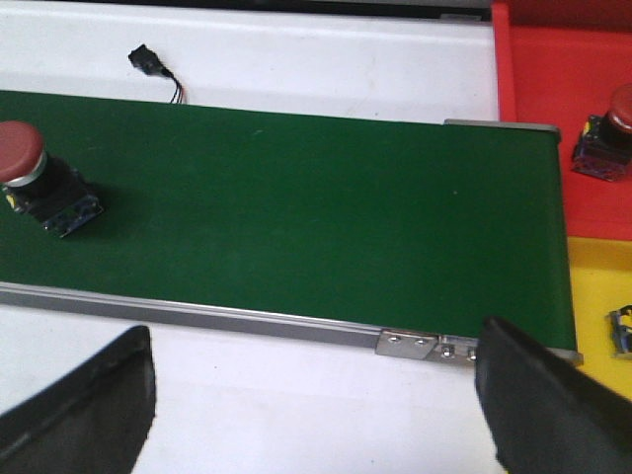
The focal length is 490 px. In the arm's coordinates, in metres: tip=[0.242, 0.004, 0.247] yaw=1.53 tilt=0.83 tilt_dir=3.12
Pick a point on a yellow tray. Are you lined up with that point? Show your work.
Yellow tray: at (602, 296)
Where the gripper would land, going straight down: (334, 433)
Error right in the picture ≈ 0.195 m
Error up in the picture ≈ 0.087 m
Picture right, in the arm's axes = (cos(yaw), sin(yaw)) = (cos(1.53), sin(1.53)) = (0.041, 0.999)
Picture up, in the arm's axes = (-sin(yaw), cos(yaw)) = (-0.999, 0.041)
Move = error right * picture right + error up * picture up = 0.195 * (0.041, 0.999) + 0.087 * (-0.999, 0.041) = (-0.079, 0.198) m
Goal = tip + move = (0.242, 0.004) + (-0.079, 0.198) = (0.163, 0.202) m
Distance to move = sqrt((-0.079)^2 + 0.198^2) = 0.213 m
Lined up (within 0.02 m)? 0.213 >= 0.02, so no
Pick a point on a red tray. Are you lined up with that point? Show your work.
Red tray: at (563, 79)
Where the gripper would land, going straight down: (334, 433)
Error right in the picture ≈ 0.211 m
Error up in the picture ≈ 0.285 m
Picture right, in the arm's axes = (cos(yaw), sin(yaw)) = (cos(1.53), sin(1.53)) = (0.041, 0.999)
Picture up, in the arm's axes = (-sin(yaw), cos(yaw)) = (-0.999, 0.041)
Move = error right * picture right + error up * picture up = 0.211 * (0.041, 0.999) + 0.285 * (-0.999, 0.041) = (-0.276, 0.222) m
Goal = tip + move = (0.242, 0.004) + (-0.276, 0.222) = (-0.034, 0.226) m
Distance to move = sqrt((-0.276)^2 + 0.222^2) = 0.354 m
Lined up (within 0.02 m)? 0.354 >= 0.02, so no
